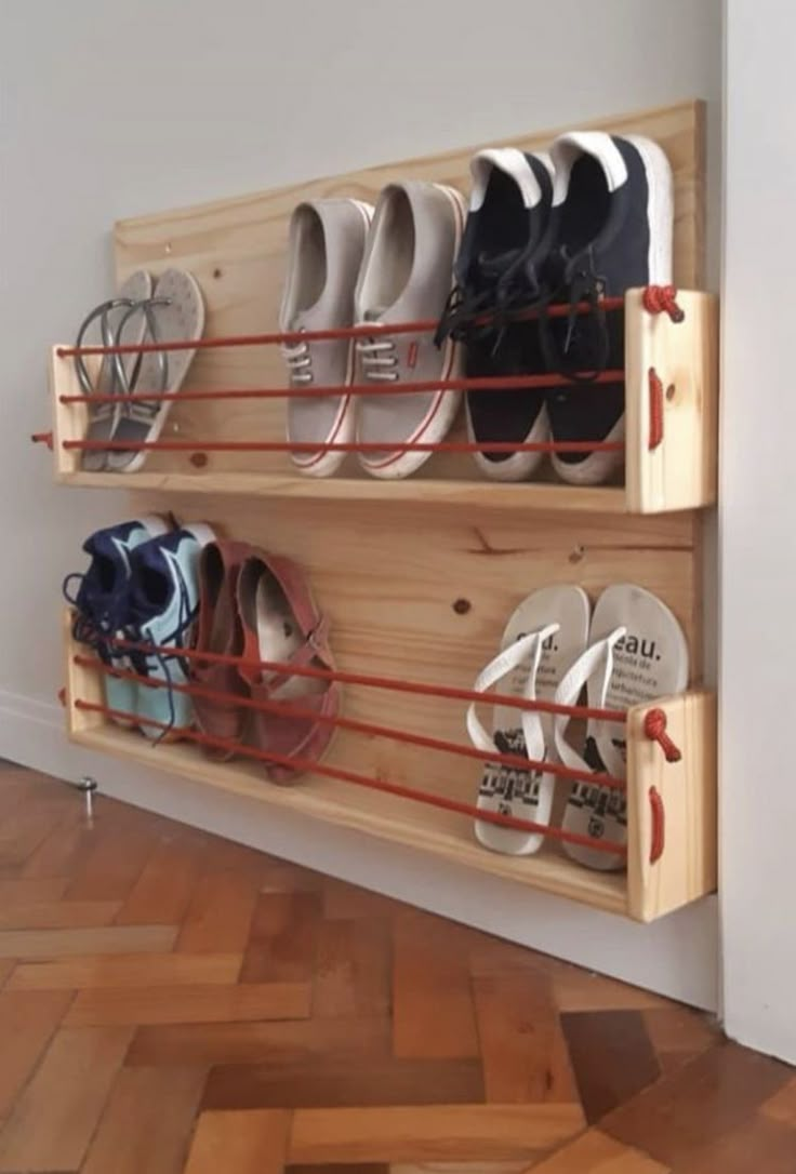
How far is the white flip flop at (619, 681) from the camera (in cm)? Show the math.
Edges: (655, 596), (565, 852)
Actual size across the line of sight ≈ 25.3 cm
Size in the image = √((655 - 565)² + (852 - 596)²) = 271 px
Focal length ≈ 1260 px
Distance = focal length × actual size / size in the image = 1260 × 25.3 / 271 = 117.6 cm
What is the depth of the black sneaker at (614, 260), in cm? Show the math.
Edges: (605, 131), (605, 482)
Actual size across the line of sight ≈ 30.2 cm
Size in the image = 482 - 131 = 351 px
Distance = focal length × actual size / size in the image = 1260 × 30.2 / 351 = 108.4 cm
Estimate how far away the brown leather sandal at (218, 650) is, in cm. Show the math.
Edges: (219, 538), (218, 760)
Actual size across the line of sight ≈ 26.4 cm
Size in the image = √((219 - 218)² + (760 - 538)²) = 222 px
Distance = focal length × actual size / size in the image = 1260 × 26.4 / 222 = 149.8 cm
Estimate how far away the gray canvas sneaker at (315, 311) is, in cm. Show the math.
Edges: (335, 197), (307, 474)
Actual size across the line of sight ≈ 29.2 cm
Size in the image = √((335 - 307)² + (474 - 197)²) = 278 px
Distance = focal length × actual size / size in the image = 1260 × 29.2 / 278 = 132.3 cm
